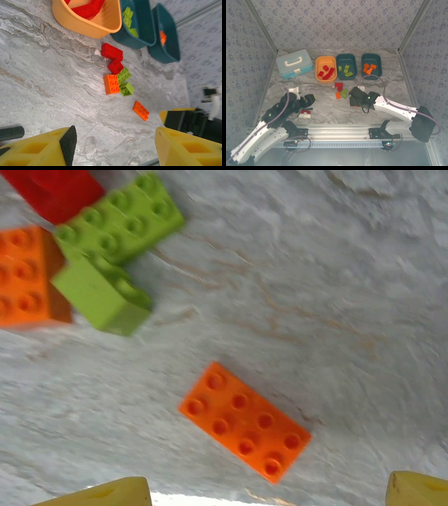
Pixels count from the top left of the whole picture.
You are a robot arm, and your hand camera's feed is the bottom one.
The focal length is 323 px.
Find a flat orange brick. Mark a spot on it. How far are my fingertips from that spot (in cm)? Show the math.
Where the fingertips would meet: pixel (268, 489), depth ≈ 9.3 cm
Flat orange brick: pixel (244, 432), depth ≈ 16.1 cm
Forward = object depth − fingertip depth = 16.1 − 9.3 = 6.8 cm
Right of the fingertips ≈ -1.1 cm
Down from the fingertips ≈ -0.3 cm
Total distance = √(forward² + right² + down²) = √(6.8² + (-1.1)² + (-0.3)²) = 6.9 cm
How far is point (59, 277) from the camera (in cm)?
14.5
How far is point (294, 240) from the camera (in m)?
0.171
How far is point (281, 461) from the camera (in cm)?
16.0
